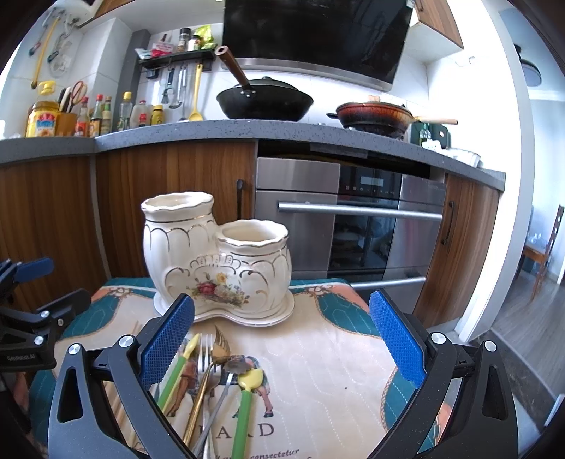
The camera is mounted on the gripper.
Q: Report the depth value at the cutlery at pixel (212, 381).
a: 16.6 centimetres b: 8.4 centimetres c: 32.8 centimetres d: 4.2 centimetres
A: a: 16.6 centimetres
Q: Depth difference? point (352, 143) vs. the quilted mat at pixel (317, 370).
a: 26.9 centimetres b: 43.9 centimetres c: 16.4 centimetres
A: a: 26.9 centimetres
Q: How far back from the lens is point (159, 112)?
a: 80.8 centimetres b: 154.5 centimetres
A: a: 80.8 centimetres
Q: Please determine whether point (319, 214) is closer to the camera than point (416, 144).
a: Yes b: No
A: a: Yes
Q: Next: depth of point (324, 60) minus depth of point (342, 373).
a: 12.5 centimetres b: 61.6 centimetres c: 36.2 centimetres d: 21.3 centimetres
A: b: 61.6 centimetres
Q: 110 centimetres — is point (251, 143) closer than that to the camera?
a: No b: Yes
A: b: Yes
